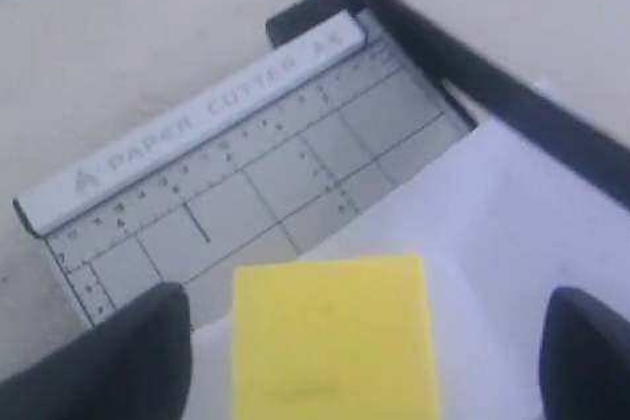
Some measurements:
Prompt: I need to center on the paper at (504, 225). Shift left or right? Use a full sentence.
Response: To grasp the paper at (504, 225), the jaws have to slide right.

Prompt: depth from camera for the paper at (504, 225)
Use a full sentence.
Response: In this image, the depth of the paper at (504, 225) is roughly 0.270 metres.

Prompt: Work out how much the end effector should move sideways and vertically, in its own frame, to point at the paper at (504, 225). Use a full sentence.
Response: Aligning the claw with the paper at (504, 225) in the end effector's frame takes 0.058 metres to the right and 0.040 metres down.

